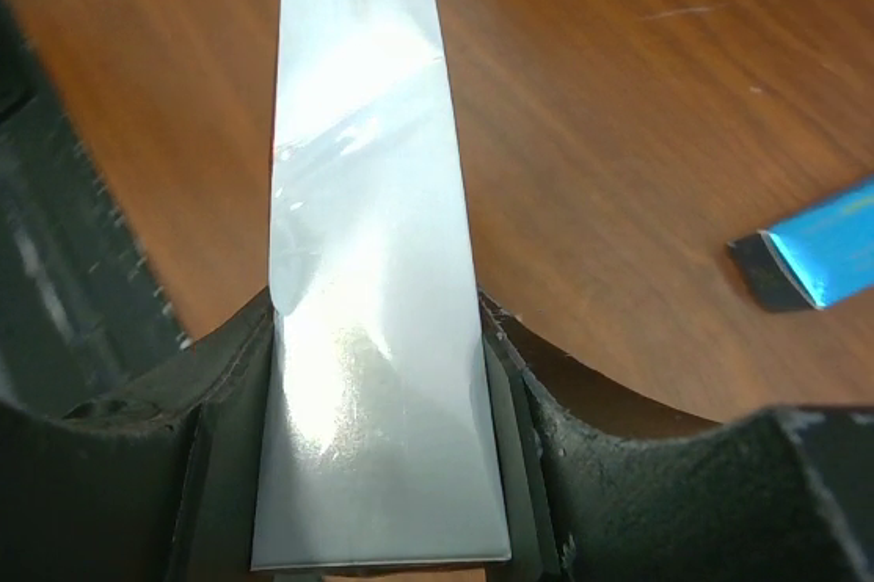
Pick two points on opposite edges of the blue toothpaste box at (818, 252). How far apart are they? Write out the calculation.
Physical size ≈ 3.8 cm
Endpoints: (801, 214), (840, 299)
Apparent size = √((840 - 801)² + (299 - 214)²) = 94 px
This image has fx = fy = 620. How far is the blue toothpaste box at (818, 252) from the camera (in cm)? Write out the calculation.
Distance from the camera = focal length · physical size / apparent size = 620 · 3.8 / 94 = 25.1 cm
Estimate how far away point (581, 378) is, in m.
0.088
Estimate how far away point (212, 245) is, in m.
0.371
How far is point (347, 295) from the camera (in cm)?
11.6
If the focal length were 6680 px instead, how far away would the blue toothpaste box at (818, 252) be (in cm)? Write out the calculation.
Distance from the camera = focal length · physical size / apparent size = 6680 · 3.8 / 94 = 270.0 cm
